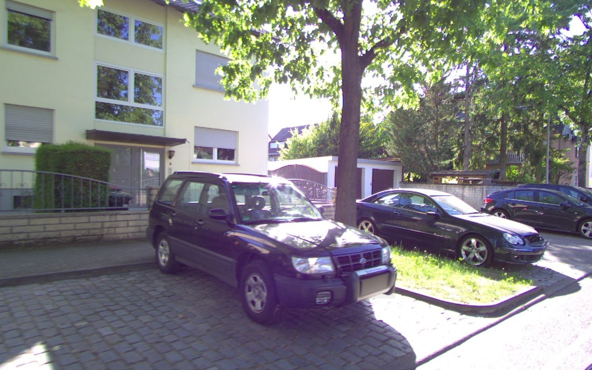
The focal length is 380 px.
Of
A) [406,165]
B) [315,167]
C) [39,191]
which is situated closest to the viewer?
[39,191]

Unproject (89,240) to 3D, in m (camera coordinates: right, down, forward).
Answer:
(-4.15, 1.07, 7.49)

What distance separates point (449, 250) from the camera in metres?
7.90

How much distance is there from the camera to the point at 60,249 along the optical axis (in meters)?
6.75

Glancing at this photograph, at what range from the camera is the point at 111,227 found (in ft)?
25.5

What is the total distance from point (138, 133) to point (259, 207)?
879 cm

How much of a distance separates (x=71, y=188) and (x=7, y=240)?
1.38 m

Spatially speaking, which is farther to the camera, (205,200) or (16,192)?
(16,192)

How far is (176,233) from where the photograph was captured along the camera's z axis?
548 centimetres

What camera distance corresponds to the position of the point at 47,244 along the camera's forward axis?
7.00 meters

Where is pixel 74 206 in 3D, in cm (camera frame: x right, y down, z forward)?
(-445, 42, 748)

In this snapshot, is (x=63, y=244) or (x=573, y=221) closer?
(x=63, y=244)

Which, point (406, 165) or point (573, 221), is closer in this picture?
point (573, 221)

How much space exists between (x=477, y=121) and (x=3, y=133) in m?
22.9

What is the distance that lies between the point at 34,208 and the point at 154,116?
316 inches

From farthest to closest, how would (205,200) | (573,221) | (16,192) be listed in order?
(573,221) → (16,192) → (205,200)

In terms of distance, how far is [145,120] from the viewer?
15014 millimetres

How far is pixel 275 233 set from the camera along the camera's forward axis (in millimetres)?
4158

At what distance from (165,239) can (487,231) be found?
5854 mm

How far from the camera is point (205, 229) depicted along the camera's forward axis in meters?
4.94

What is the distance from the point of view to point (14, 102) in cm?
1052

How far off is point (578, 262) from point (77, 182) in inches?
411

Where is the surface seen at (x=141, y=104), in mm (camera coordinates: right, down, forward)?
(-5344, -2685, 12983)
